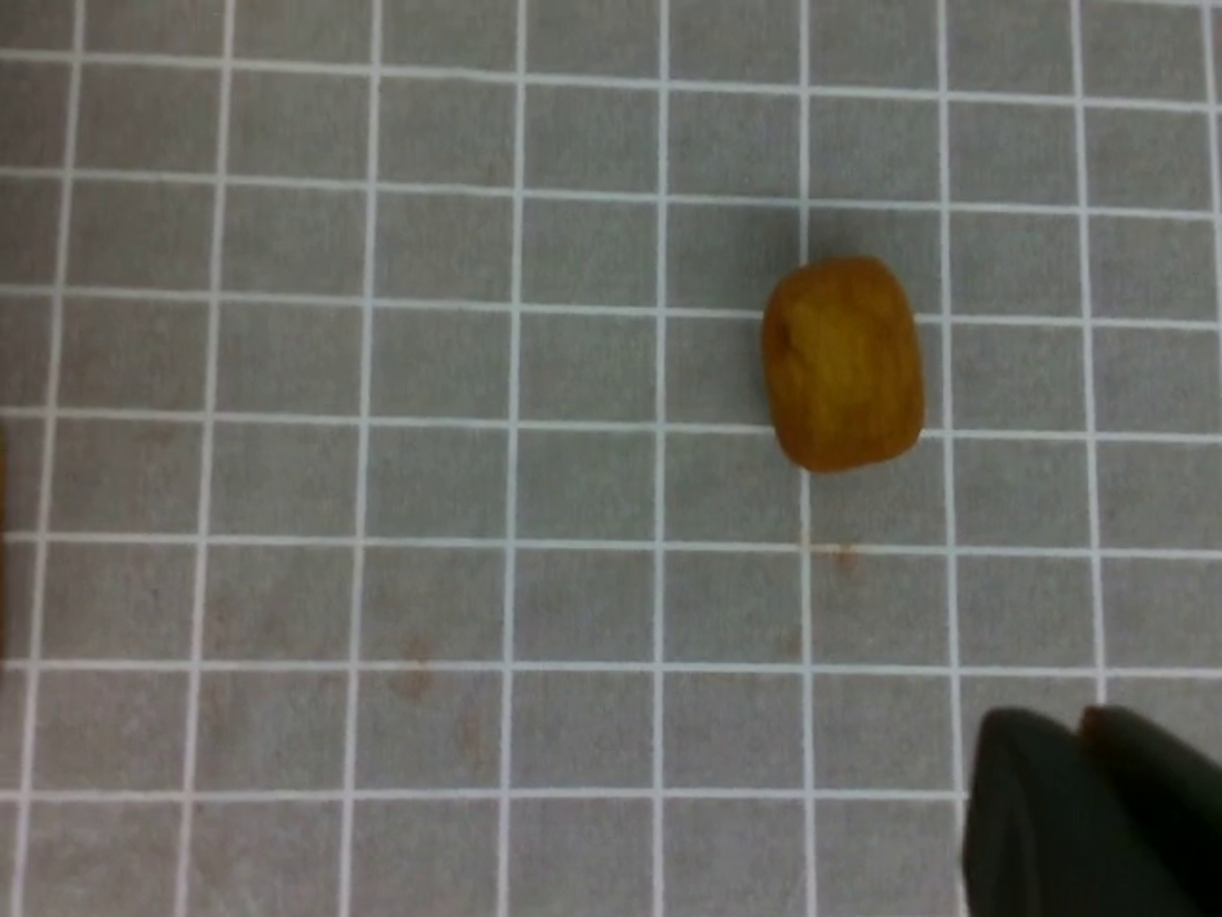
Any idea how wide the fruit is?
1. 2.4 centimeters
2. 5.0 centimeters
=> 2. 5.0 centimeters
